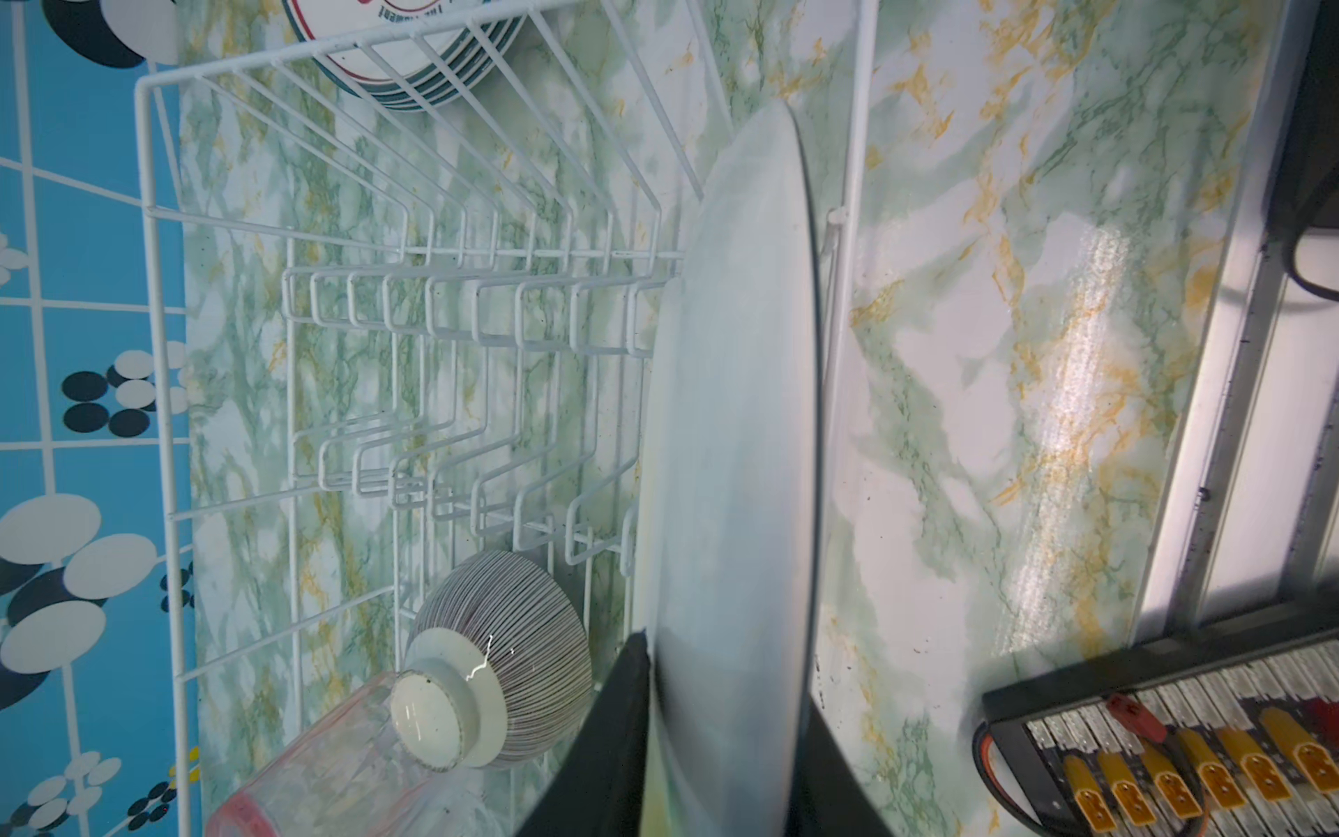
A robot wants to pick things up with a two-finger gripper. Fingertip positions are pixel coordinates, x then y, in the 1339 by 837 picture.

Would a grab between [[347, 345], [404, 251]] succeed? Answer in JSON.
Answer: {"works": false, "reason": "blocked"}

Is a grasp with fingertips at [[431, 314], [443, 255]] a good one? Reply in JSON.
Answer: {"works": true}

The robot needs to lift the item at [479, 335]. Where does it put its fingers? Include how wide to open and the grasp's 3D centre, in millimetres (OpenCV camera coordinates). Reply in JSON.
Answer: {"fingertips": [[414, 359], [418, 243]], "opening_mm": 65, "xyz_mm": [-173, -49, 286]}

